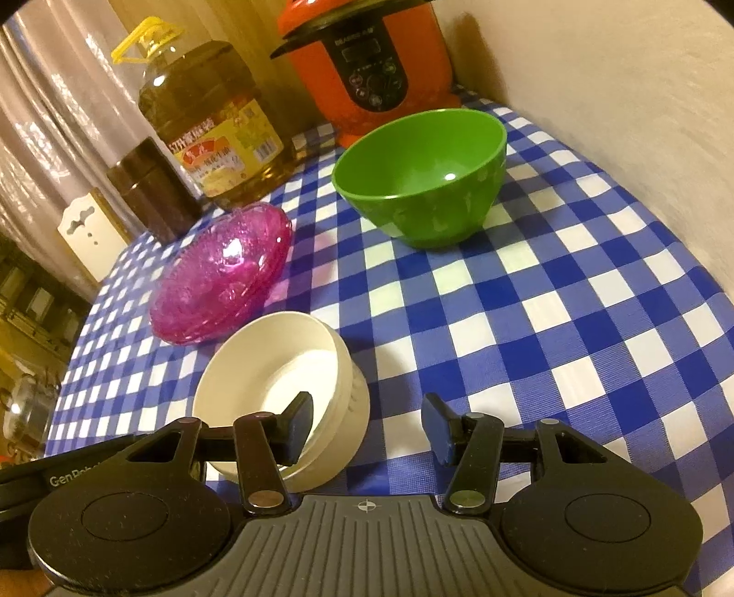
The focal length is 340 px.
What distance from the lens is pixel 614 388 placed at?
159 mm

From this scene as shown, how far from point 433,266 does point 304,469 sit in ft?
0.608

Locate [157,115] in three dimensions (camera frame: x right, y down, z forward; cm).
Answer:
(-30.0, -29.2, 36.3)

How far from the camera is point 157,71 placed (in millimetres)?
322

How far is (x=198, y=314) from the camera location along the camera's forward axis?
34.4cm

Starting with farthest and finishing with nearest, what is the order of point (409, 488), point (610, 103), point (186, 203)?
point (186, 203)
point (610, 103)
point (409, 488)

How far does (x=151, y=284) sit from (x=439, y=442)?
0.551 metres

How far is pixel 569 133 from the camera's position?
29.8 centimetres

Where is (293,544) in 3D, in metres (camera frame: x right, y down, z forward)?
(-0.012, 0.036, 0.046)

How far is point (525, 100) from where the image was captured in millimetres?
352

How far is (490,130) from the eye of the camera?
0.244 meters

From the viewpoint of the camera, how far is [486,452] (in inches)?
2.92

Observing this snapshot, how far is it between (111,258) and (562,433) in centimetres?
173.6

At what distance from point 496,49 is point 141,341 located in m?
0.630

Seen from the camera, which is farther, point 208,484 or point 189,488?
point 208,484

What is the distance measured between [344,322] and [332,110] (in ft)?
1.056

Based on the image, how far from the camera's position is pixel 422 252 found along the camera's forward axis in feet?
0.944

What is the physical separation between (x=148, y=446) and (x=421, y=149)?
32.9 cm

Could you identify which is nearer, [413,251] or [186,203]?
[413,251]

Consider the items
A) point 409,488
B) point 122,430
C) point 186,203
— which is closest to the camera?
point 409,488

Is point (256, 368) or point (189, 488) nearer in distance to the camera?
point (189, 488)

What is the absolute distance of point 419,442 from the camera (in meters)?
0.193

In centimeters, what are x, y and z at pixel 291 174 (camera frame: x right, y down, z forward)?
(-11.8, -22.6, 50.3)
